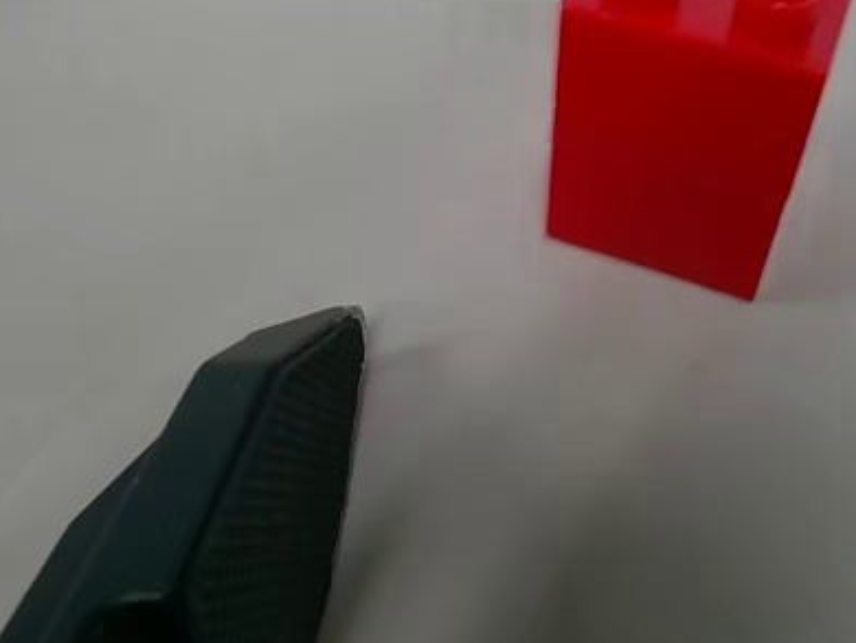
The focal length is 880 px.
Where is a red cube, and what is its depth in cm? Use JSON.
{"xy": [703, 18], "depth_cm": 9.5}
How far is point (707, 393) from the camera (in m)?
0.103
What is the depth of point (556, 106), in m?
0.109
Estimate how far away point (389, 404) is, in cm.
10.0
